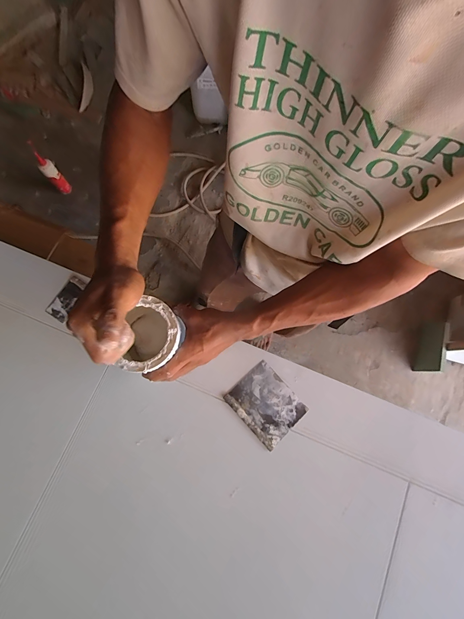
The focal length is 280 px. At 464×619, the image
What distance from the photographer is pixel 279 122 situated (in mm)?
269

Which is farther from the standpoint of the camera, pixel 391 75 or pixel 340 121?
pixel 340 121

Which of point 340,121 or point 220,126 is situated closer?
point 340,121

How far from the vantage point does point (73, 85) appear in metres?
1.62

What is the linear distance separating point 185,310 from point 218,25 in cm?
33.0

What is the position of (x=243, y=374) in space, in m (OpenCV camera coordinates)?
(0.021, 0.120, 0.515)

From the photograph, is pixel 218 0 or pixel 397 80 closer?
pixel 397 80

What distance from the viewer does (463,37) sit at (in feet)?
0.50

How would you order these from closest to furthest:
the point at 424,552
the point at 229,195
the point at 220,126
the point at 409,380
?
the point at 229,195
the point at 424,552
the point at 409,380
the point at 220,126

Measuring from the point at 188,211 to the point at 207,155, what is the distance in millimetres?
345

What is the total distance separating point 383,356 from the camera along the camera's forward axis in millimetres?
1310

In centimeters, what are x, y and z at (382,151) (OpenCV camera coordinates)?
(11.9, -12.5, 22.2)

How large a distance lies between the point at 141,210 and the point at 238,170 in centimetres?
13.5

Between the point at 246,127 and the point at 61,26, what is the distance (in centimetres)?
247.1

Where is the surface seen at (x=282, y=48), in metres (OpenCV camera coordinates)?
(0.039, -0.201, 0.216)

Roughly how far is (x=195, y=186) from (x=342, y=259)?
1.33m

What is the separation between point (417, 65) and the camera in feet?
0.55

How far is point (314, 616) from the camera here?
0.45 metres

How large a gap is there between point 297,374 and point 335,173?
13.69 inches

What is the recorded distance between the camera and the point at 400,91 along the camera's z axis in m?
0.18

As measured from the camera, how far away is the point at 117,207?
339 mm

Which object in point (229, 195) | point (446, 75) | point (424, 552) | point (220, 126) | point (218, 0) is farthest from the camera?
point (220, 126)

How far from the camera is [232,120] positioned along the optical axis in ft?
0.89
